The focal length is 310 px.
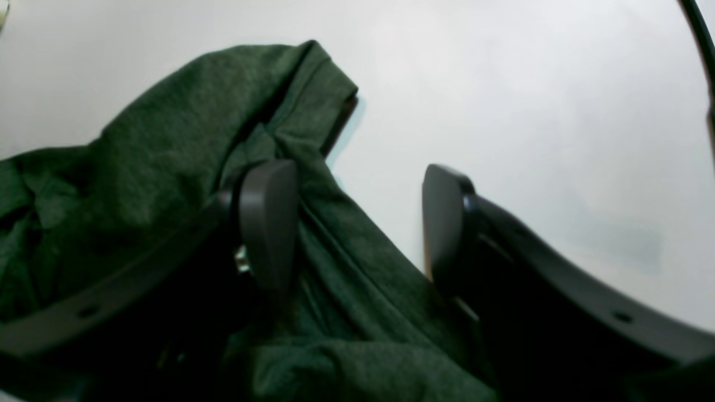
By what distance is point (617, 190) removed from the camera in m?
0.10

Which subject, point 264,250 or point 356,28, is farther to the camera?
point 356,28

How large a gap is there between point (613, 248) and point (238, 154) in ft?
0.45

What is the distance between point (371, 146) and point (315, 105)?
0.090 ft

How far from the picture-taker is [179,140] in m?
0.12

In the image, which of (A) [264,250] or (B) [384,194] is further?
(B) [384,194]

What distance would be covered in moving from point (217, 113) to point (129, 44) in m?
0.11

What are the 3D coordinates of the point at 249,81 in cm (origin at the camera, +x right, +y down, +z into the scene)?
(-4.2, -4.6, 11.8)

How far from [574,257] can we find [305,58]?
123 mm

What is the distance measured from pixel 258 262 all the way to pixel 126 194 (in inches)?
2.97

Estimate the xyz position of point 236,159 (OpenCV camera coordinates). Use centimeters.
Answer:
(-4.8, -1.6, 12.0)

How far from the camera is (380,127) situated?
127 millimetres

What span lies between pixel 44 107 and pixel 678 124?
1.088 ft

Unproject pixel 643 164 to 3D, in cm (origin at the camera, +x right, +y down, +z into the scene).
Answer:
(9.4, -1.2, 10.0)

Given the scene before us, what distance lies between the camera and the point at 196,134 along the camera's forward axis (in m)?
0.12

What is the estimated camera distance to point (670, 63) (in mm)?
98

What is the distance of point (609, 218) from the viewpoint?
0.10 meters

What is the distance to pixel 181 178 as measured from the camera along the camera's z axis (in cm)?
11.9

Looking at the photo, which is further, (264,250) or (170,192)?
(170,192)

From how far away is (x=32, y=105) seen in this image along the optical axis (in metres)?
0.21

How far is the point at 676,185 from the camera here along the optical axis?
9.7 cm
